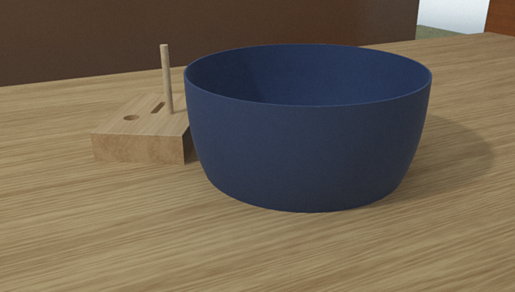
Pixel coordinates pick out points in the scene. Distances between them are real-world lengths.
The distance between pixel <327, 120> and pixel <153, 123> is 0.189 meters.
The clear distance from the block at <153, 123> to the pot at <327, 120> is 0.008 meters.
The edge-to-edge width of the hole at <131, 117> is 0.015 meters.
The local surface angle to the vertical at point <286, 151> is 3°.
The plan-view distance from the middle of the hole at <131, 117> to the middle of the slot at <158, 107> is 0.035 meters.
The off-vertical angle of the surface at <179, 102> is 90°.
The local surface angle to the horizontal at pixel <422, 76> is 90°.
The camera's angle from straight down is 66°.
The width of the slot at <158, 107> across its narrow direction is 0.007 meters.
